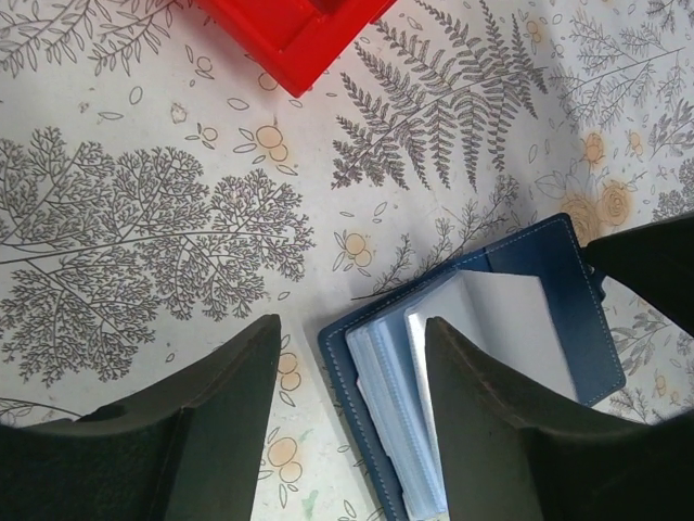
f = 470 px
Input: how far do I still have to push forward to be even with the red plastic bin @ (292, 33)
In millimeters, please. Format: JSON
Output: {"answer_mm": 85}
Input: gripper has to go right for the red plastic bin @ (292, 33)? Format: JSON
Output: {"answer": false}
